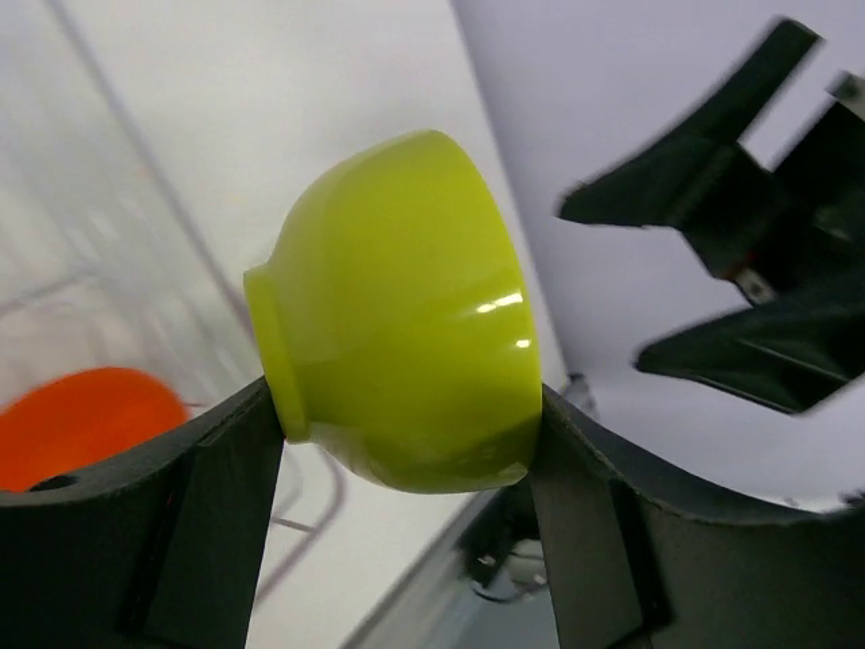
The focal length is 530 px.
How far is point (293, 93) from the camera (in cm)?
47.5
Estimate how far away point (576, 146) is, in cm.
72.8
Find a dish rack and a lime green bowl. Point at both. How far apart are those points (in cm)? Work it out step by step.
Dish rack: at (112, 280), depth ≈ 34.1 cm
Lime green bowl: at (388, 300), depth ≈ 11.0 cm
Offset across the image ≈ 20.0 cm
Depth offset = 34.1 - 11.0 = 23.1 cm
Distance = √(offset across the image² + depth offset²) = √(20.0² + 23.1²) = 30.6 cm
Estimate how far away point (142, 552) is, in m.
0.073
